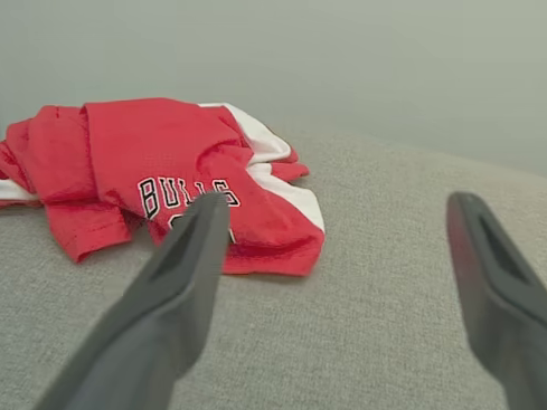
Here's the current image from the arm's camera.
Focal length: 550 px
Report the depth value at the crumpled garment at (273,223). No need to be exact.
34 cm
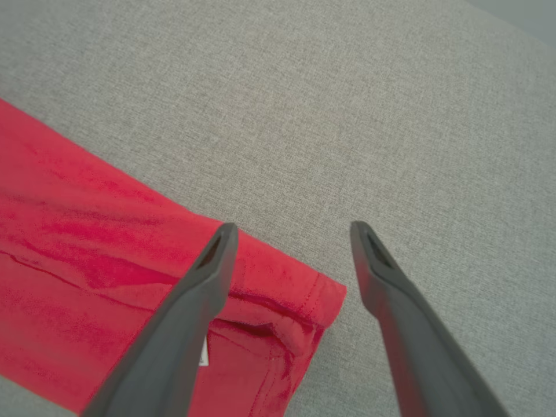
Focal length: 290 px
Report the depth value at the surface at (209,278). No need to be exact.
8 cm
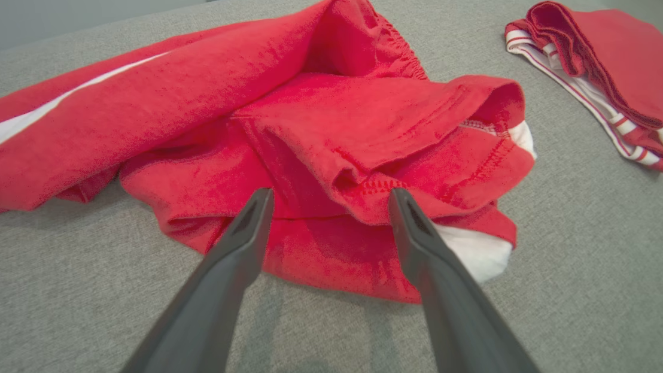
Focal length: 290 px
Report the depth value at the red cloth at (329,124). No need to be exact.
13 cm
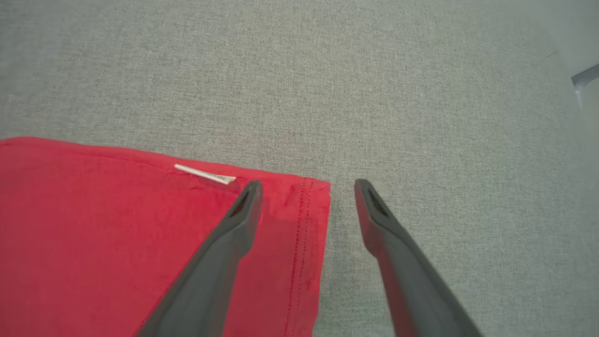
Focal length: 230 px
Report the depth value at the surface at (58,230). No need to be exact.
13 cm
